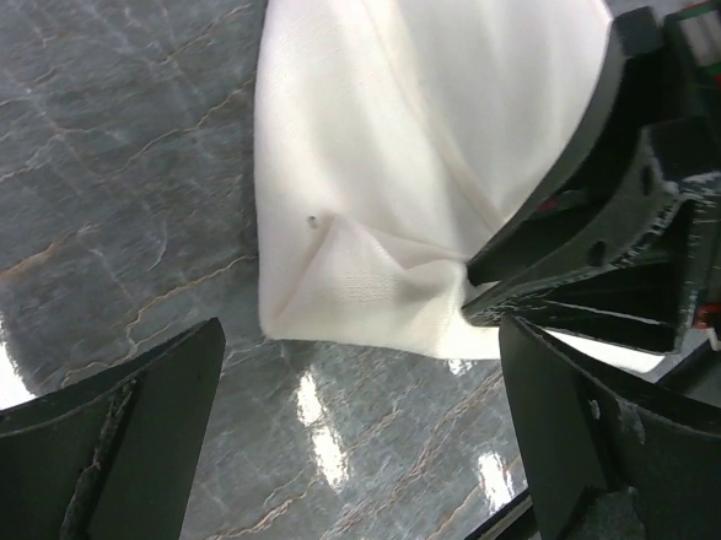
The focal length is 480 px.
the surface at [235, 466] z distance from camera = 17.9 centimeters.
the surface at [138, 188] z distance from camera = 16.6 centimeters.
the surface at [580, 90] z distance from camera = 27.0 centimeters.
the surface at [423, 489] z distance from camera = 21.8 centimeters.
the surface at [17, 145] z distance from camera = 15.0 centimeters.
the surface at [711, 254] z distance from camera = 12.1 centimeters.
